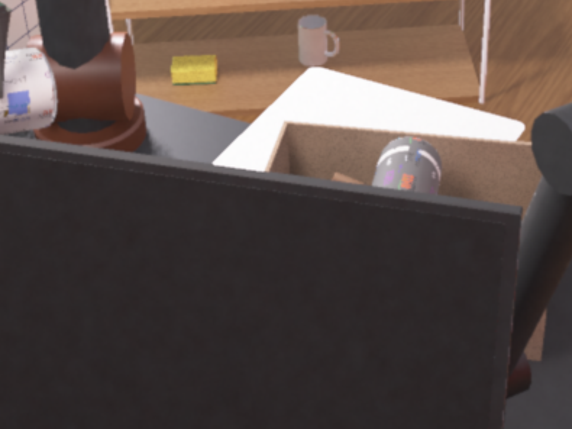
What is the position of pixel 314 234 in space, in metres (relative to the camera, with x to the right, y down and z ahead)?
(0.018, 0.012, 0.787)

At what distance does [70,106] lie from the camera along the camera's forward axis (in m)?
1.473

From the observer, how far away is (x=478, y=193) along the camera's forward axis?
1.363 metres

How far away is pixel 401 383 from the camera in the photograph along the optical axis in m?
0.849

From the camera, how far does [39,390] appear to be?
97.0 cm

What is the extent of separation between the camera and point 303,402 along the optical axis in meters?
0.890

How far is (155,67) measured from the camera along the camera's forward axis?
2.852 m

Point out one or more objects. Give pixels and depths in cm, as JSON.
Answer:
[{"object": "monitor", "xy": [151, 342], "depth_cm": 89.7}]

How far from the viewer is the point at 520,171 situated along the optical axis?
133.2 centimetres

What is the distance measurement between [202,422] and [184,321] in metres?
0.105

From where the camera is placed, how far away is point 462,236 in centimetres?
75.5

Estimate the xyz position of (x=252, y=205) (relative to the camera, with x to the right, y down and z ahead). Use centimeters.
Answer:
(-2.1, -0.6, 78.6)

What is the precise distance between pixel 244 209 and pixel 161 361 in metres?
0.173
